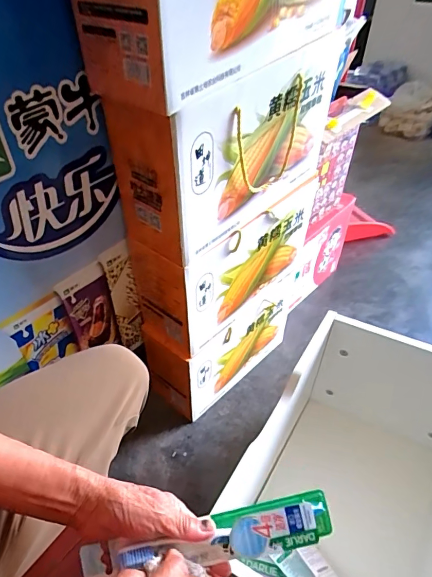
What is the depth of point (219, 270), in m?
0.712
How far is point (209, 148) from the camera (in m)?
0.551
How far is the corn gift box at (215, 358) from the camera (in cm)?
92.7
